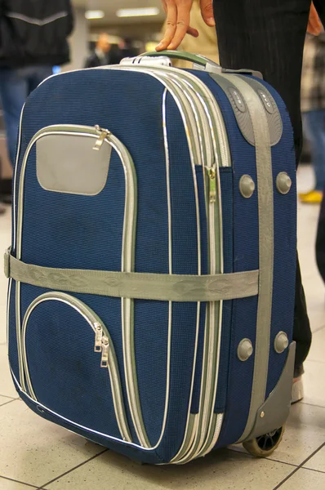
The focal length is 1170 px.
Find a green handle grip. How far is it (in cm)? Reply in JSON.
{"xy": [179, 56], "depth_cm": 190.0}
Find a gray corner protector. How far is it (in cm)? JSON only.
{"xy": [276, 401], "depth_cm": 188.3}
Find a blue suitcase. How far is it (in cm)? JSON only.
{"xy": [155, 257], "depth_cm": 175.3}
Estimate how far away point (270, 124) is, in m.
1.819
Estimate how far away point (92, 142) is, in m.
1.792
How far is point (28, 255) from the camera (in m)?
1.925
